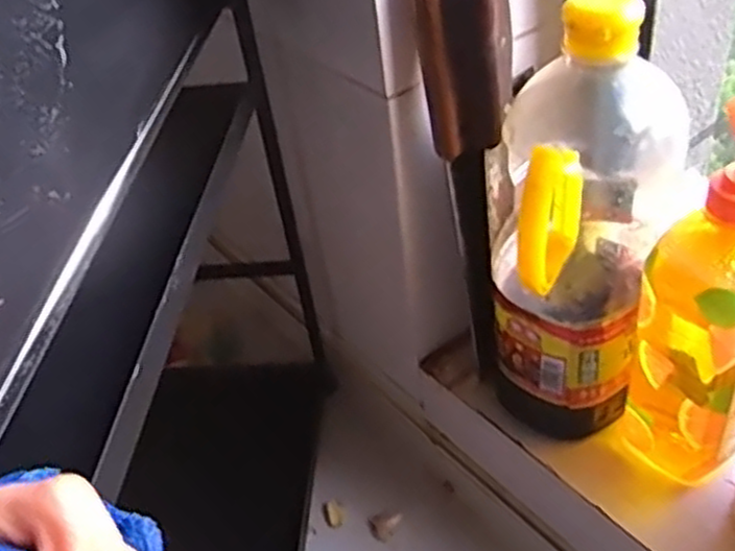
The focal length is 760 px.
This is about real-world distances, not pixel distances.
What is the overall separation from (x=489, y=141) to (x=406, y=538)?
1.186 feet

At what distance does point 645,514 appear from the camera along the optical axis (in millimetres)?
513

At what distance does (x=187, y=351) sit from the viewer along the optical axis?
81.7 cm

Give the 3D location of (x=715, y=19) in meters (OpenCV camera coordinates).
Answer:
(0.323, -0.238, 0.690)

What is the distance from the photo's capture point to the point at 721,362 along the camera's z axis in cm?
42.7

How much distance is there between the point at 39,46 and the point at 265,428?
16.85 inches

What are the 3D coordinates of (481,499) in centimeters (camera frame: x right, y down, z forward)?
(9.8, 19.3, 65.0)

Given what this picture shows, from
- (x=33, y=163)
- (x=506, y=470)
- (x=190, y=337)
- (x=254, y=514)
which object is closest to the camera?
(x=33, y=163)

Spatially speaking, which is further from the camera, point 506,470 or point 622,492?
point 506,470

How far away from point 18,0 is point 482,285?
1.090ft

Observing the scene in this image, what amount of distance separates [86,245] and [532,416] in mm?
359

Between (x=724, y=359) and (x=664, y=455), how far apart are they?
112 mm

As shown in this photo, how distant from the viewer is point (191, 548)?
623 mm

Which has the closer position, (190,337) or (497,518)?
(497,518)

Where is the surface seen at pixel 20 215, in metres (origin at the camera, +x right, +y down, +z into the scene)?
(-0.129, -0.022, 0.292)

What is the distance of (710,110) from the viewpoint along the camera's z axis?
0.74m

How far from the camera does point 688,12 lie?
0.66 metres

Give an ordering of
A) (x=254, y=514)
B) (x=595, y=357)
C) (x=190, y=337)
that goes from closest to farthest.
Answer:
(x=595, y=357), (x=254, y=514), (x=190, y=337)

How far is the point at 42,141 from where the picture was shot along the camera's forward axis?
12.19 inches

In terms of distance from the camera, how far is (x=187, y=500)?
640mm

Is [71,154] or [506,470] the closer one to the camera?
[71,154]

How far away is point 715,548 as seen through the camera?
480 millimetres

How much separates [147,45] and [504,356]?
11.91 inches
